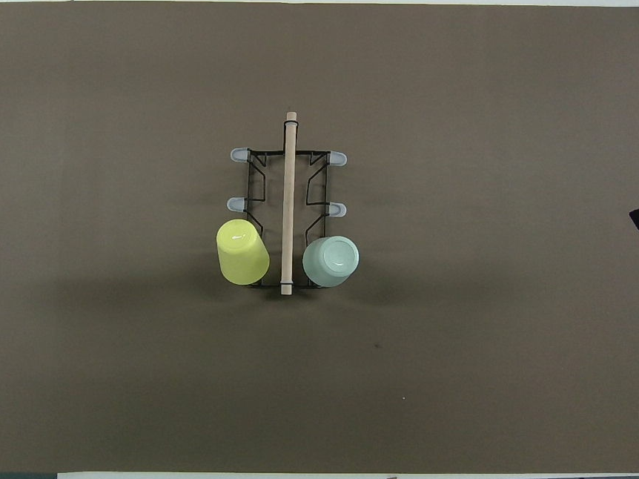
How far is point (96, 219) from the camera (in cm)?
85.6
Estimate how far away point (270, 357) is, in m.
0.834
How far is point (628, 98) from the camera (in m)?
0.882
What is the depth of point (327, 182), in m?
0.866
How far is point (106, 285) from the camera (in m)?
0.844
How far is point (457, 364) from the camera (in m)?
0.832
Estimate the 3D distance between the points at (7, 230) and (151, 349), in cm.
31.5
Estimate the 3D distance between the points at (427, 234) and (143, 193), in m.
0.486
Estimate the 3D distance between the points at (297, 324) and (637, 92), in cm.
71.2
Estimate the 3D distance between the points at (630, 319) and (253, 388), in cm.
63.5
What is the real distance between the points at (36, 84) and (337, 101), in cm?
52.3
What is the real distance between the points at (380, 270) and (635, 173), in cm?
46.7
